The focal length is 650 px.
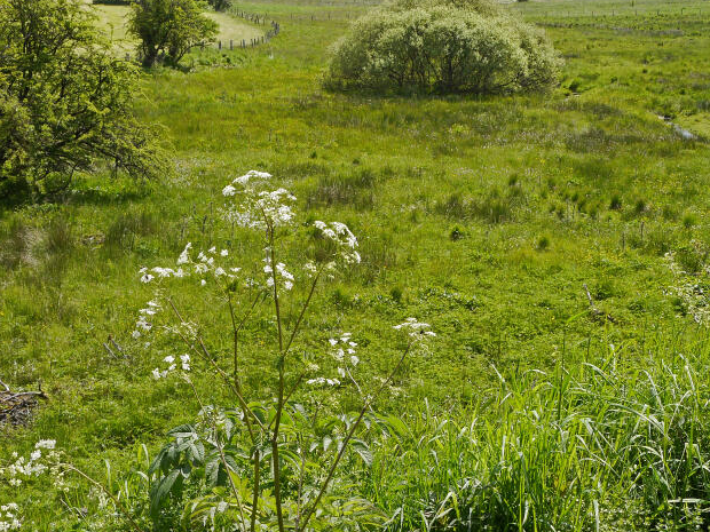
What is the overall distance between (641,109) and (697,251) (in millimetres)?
20582

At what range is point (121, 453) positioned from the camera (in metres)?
8.29

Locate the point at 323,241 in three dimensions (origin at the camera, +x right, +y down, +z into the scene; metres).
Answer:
(-0.72, -0.56, 14.54)

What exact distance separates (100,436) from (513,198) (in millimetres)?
13023

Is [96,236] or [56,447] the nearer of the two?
[56,447]

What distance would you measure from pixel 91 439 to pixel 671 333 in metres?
7.50

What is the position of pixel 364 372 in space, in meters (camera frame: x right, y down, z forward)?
(0.14, 1.62, 10.08)

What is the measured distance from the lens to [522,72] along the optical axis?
3371cm

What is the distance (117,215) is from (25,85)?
4971 mm

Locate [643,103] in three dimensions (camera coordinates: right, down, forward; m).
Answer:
(14.18, -8.07, 32.30)

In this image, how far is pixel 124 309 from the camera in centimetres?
1188

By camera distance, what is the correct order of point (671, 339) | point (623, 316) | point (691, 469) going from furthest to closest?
point (623, 316)
point (671, 339)
point (691, 469)

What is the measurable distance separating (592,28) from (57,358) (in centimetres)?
7470

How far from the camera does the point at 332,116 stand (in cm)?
2797

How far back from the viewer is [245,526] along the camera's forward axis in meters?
3.54

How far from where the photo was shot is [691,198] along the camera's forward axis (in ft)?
59.6

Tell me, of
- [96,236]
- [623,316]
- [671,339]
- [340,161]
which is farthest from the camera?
[340,161]

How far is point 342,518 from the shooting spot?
376 centimetres

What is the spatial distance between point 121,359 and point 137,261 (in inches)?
153

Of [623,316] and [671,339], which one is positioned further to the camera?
[623,316]

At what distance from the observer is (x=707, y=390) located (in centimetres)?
551

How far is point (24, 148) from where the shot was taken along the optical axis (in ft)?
54.7

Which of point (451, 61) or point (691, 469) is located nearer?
point (691, 469)
